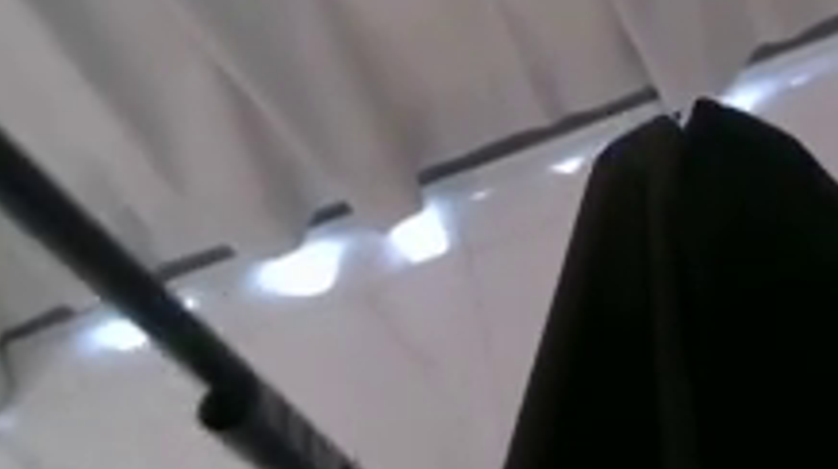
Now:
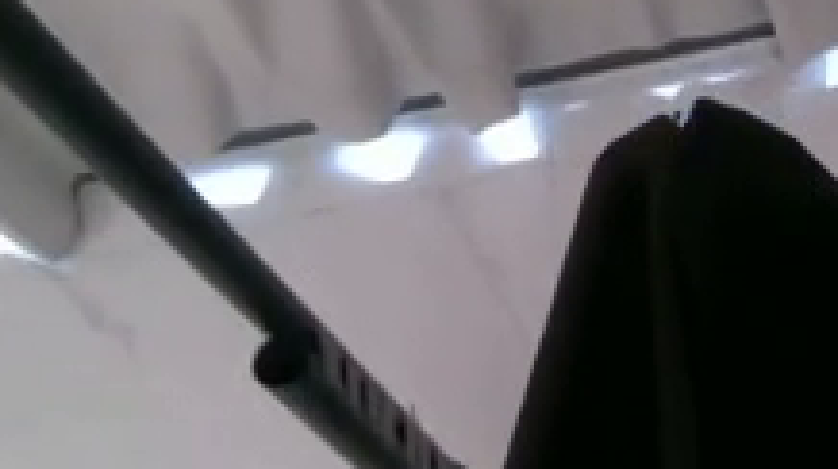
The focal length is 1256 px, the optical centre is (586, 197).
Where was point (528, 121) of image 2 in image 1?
[436, 216]
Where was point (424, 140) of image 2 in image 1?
[339, 248]
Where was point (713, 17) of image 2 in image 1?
[598, 88]
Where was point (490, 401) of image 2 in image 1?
out of view
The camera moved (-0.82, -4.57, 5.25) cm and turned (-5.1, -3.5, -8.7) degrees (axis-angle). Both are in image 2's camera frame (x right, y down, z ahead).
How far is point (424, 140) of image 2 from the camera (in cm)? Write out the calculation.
Match in image 1: (339, 248)
Lens distortion: small
Without the rotation = (339, 248) rotated by (5.1, 3.5, 8.7) degrees = (421, 105)
Disparity in y = 105 − 140 = -35 px
Pixels from centre = 105 − 197 = -92 px
Depth = (focal length × move down − pixels from centre × move ahead) ÷ disparity = (1256 × (-4.57) − (-92) × 5.25) ÷ (-35) = (-5739.92 − (-483)) ÷ (-35) = -5256.92 ÷ (-35) = 150.2 cm
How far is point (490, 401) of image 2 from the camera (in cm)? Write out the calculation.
Match in image 1: out of view, so can't triangulate
Depth by eye ≈ 131.1 cm
